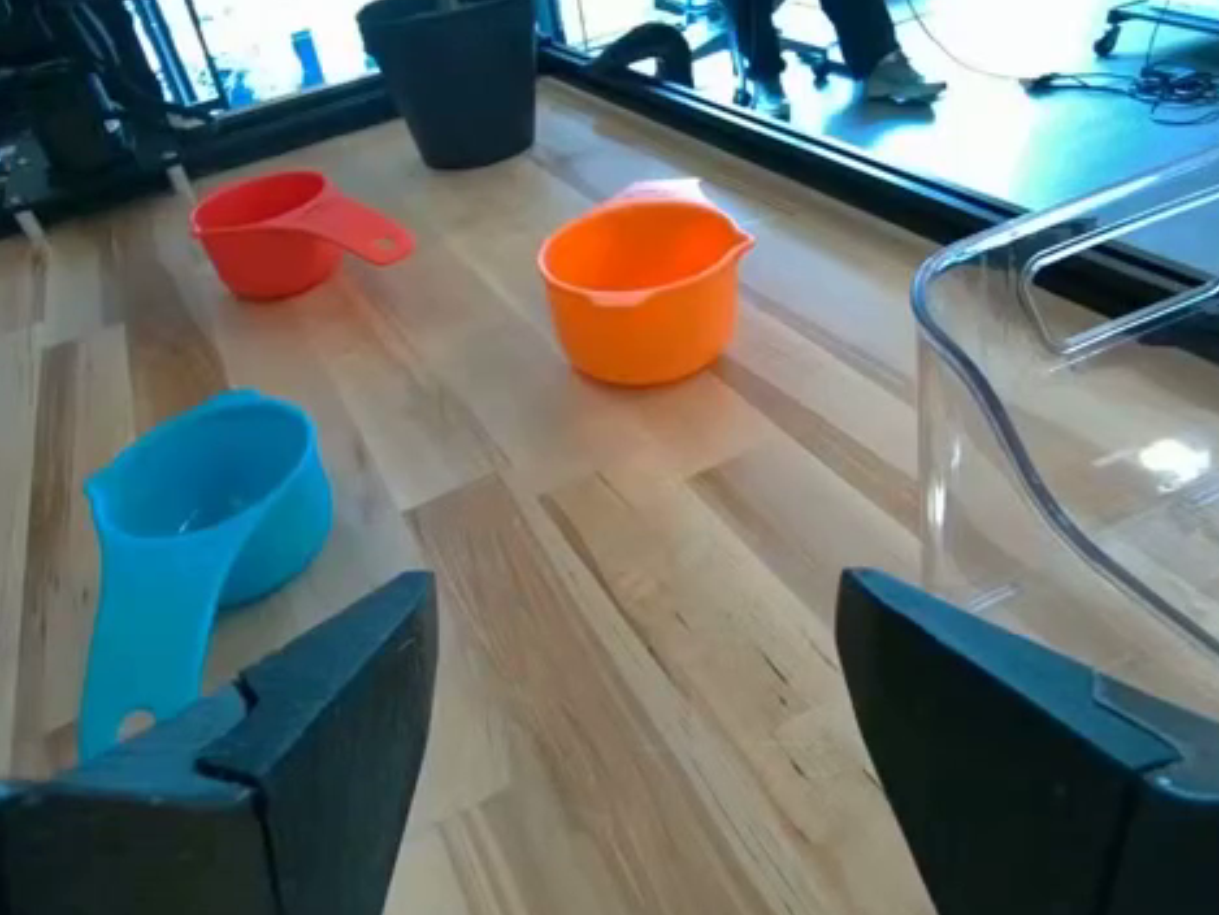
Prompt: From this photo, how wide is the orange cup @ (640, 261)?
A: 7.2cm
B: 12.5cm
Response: A

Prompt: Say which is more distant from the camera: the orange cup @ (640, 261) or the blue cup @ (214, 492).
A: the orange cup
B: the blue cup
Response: A

